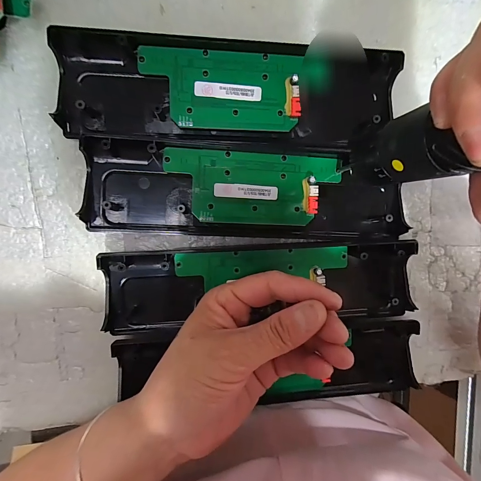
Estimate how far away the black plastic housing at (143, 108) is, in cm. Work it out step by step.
Edges: (59, 81), (392, 104)
Actual span ≈ 24.6 cm
Span in the image = √((392 − 59)² + (104 − 81)²) = 334 px
Focal length ≈ 280 px
Distance from the camera = focal length × actual span ÷ span in the image = 280 × 24.6 ÷ 334 = 20.6 cm
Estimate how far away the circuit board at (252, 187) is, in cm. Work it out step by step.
Edges: (162, 168), (341, 178)
Actual span ≈ 13.9 cm
Span in the image = √((341 − 162)² + (178 − 168)²) = 179 px
Distance from the camera = focal length × actual span ÷ span in the image = 280 × 13.9 ÷ 179 = 21.7 cm
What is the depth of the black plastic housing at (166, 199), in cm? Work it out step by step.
Edges: (84, 184), (401, 197)
Actual span ≈ 24.7 cm
Span in the image = √((401 − 84)² + (197 − 184)²) = 317 px
Distance from the camera = focal length × actual span ÷ span in the image = 280 × 24.7 ÷ 317 = 21.8 cm
